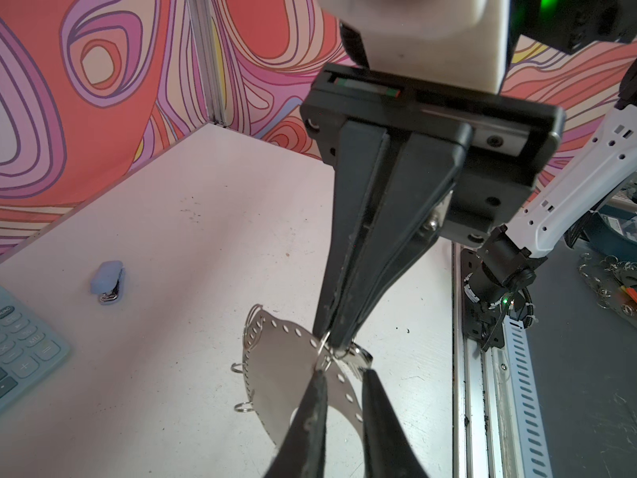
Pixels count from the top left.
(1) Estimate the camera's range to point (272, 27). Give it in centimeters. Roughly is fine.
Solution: About 63 cm
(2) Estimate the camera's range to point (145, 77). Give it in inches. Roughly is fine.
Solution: About 24 in
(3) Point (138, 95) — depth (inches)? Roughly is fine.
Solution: About 24 in
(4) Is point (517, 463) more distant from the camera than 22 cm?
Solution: Yes
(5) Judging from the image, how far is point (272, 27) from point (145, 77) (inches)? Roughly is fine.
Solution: About 12 in
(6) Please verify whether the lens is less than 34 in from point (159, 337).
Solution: Yes
